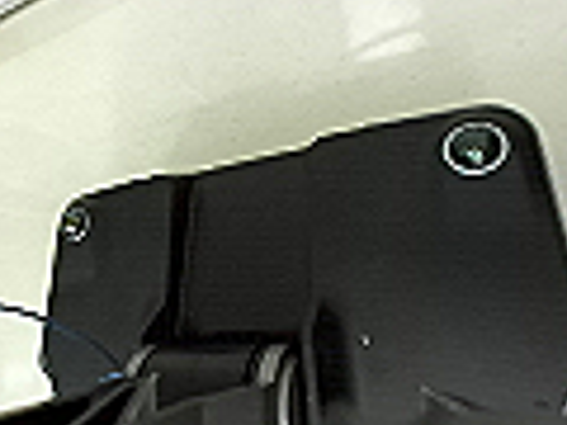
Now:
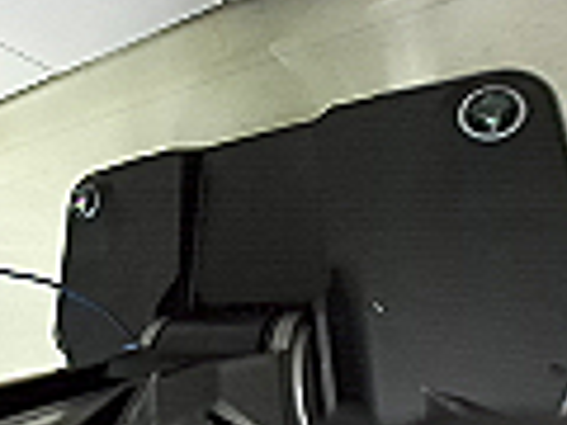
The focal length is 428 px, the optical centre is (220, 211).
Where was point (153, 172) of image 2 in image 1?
[144, 196]
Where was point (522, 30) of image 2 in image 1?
[503, 68]
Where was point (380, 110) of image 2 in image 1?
[369, 141]
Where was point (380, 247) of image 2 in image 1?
[367, 279]
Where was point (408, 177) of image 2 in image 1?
[395, 209]
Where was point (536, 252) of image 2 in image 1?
[519, 287]
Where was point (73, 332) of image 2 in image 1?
[58, 359]
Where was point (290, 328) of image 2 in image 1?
[276, 360]
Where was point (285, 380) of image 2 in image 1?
[271, 414]
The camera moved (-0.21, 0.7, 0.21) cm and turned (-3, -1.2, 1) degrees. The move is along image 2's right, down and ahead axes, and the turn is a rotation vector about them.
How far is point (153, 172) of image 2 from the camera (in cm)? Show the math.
Match in image 1: (144, 196)
Lens distortion: small
Corrected for the turn = (144, 196) rotated by (3, 1.2, -1) degrees = (153, 175)
Shift in y = 175 - 172 = 3 px, too small to triangulate
Depth by eye ≈ 61.5 cm
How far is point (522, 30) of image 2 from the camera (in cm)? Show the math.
Match in image 1: (503, 68)
Lens distortion: small
Corrected for the turn = (503, 68) rotated by (3, 1.2, -1) degrees = (519, 35)
Shift in y = 35 - 30 = 5 px, too small to triangulate
Depth by eye ≈ 65.0 cm
